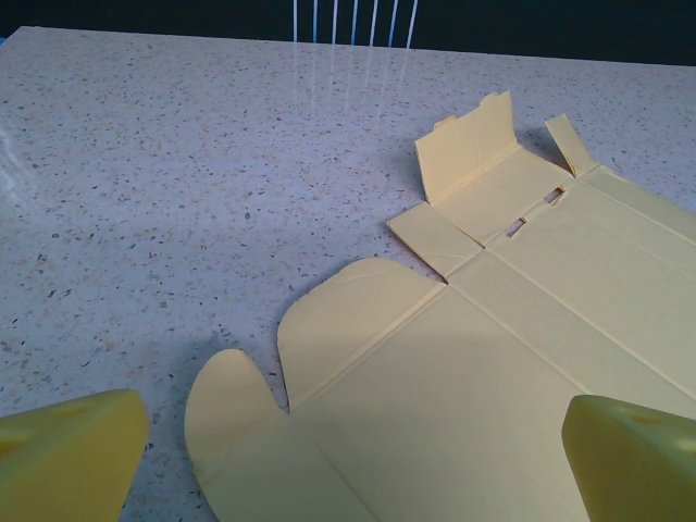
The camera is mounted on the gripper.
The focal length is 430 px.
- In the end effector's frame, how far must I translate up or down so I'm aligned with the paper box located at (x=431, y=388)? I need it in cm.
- It's 5.9 cm down.
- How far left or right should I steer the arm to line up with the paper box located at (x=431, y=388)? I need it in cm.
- Approximately 3.3 cm right.
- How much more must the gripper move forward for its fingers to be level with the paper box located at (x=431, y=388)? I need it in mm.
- About 70 mm along the axis.
